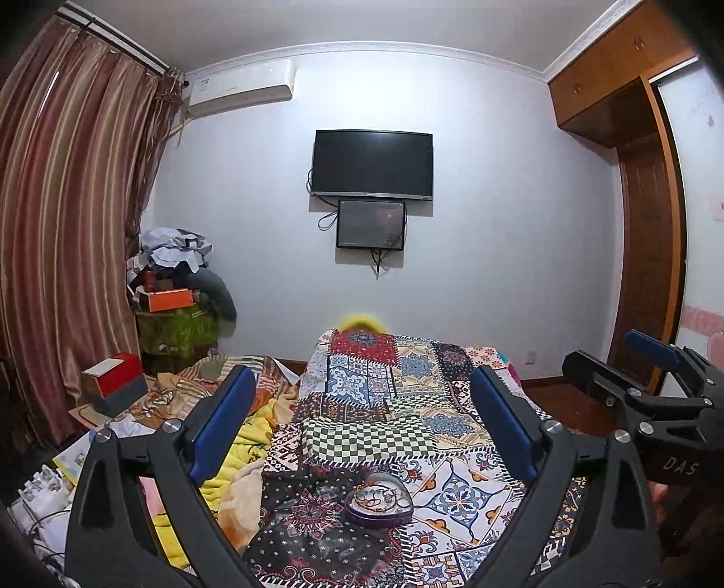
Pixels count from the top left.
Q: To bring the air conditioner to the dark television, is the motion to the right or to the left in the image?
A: right
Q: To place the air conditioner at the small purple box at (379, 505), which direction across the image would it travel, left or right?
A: right
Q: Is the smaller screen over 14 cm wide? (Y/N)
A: Y
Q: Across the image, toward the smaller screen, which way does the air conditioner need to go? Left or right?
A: right
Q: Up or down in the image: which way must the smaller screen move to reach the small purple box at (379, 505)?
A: down
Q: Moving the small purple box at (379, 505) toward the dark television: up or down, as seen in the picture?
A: up
